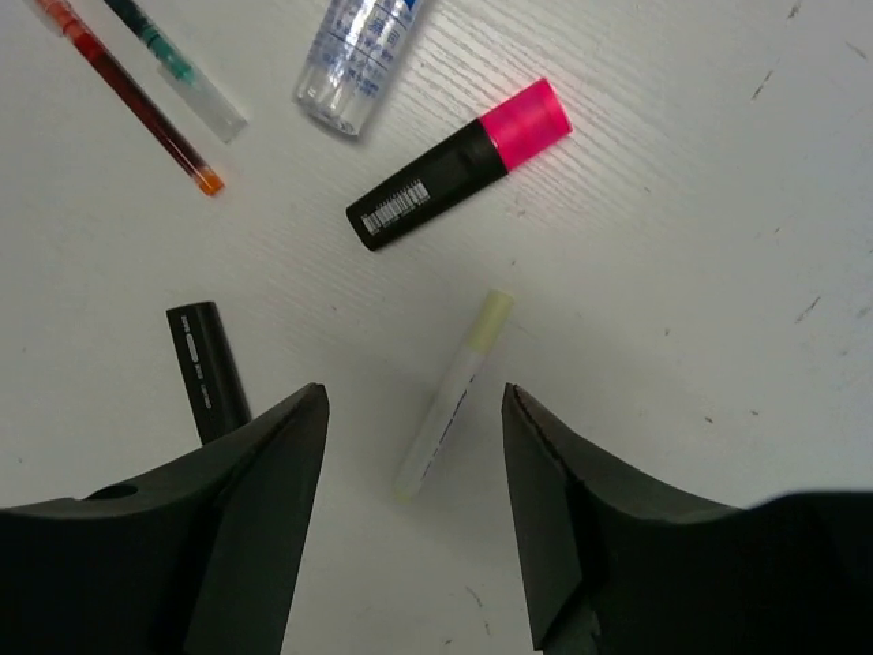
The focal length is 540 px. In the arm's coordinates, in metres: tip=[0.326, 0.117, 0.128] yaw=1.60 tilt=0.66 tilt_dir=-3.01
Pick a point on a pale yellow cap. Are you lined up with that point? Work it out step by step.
Pale yellow cap: pixel (483, 335)
Spot straight below the gripper: (444, 313)
Error right in the picture ≈ 0.020 m
Error up in the picture ≈ -0.010 m
Picture right, in the arm's axes = (cos(yaw), sin(yaw)) = (cos(1.60), sin(1.60)) = (-0.029, 1.000)
Picture up, in the arm's axes = (-sin(yaw), cos(yaw)) = (-1.000, -0.029)
Move = error right * picture right + error up * picture up = 0.020 * (-0.029, 1.000) + (-0.010) * (-1.000, -0.029) = (0.009, 0.020) m
New position = tip + move = (0.326, 0.117) + (0.009, 0.020) = (0.335, 0.137) m
Distance to move = sqrt(0.009^2 + 0.020^2) = 0.022 m
Lined up (within 0.02 m)? 0.022 >= 0.02, so no
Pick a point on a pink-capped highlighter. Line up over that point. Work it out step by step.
Pink-capped highlighter: pixel (528, 123)
Spot straight below the gripper: (444, 313)
Error right in the picture ≈ 0.037 m
Error up in the picture ≈ 0.087 m
Picture right, in the arm's axes = (cos(yaw), sin(yaw)) = (cos(1.60), sin(1.60)) = (-0.029, 1.000)
Picture up, in the arm's axes = (-sin(yaw), cos(yaw)) = (-1.000, -0.029)
Move = error right * picture right + error up * picture up = 0.037 * (-0.029, 1.000) + 0.087 * (-1.000, -0.029) = (-0.088, 0.034) m
New position = tip + move = (0.326, 0.117) + (-0.088, 0.034) = (0.238, 0.151) m
Distance to move = sqrt((-0.088)^2 + 0.034^2) = 0.094 m
Lined up already (within 0.02 m)? 0.094 >= 0.02, so no
